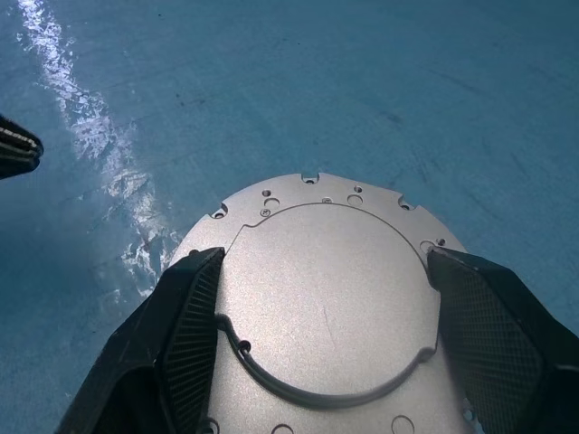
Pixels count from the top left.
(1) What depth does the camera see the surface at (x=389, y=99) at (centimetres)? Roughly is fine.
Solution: About 21 cm.
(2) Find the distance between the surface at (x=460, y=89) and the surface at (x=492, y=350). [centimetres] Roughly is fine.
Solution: ~19 cm
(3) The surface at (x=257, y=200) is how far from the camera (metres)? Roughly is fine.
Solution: 0.12 m from the camera.
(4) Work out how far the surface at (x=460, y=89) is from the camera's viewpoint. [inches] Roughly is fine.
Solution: The surface at (x=460, y=89) sits about 9 in away.
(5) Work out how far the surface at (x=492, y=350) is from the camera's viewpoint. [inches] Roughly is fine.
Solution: It's about 3 in away.
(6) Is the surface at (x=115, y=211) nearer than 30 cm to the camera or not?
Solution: yes
